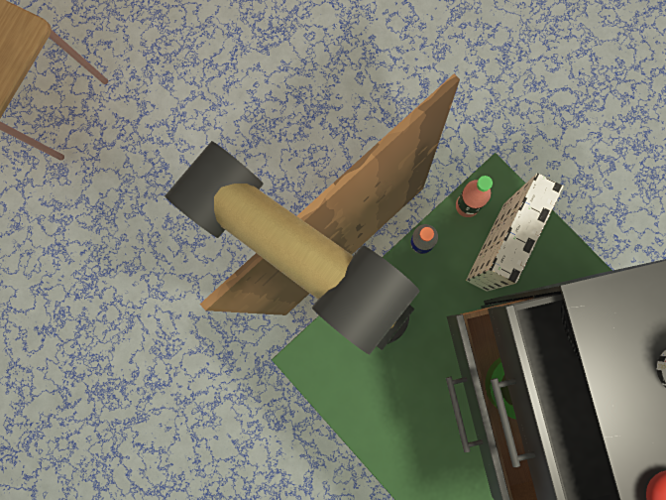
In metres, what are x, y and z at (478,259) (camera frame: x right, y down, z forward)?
(0.346, 0.023, 1.323)

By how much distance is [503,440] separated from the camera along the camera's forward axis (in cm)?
102.1

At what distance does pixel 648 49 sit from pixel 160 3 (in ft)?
7.023

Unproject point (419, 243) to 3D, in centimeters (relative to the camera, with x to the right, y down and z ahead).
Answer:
(19.8, -1.4, 127.0)

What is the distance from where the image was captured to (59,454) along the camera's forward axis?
2332 mm

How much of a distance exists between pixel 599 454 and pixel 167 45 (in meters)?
2.350

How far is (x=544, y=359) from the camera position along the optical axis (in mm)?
895

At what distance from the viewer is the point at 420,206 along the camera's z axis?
233.8cm

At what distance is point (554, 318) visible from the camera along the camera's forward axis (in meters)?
0.901

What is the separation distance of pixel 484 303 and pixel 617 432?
24.39 inches

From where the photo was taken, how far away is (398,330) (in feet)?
4.338

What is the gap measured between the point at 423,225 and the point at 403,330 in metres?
0.253

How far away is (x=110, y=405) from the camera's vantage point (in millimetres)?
2341

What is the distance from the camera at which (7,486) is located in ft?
7.657

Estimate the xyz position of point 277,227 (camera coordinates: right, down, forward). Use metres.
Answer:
(-0.083, -0.033, 0.847)

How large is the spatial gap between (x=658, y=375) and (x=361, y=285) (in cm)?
42.0

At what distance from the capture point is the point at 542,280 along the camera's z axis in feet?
4.407

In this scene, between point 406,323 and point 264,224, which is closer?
point 264,224

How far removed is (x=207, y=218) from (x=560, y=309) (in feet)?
1.924
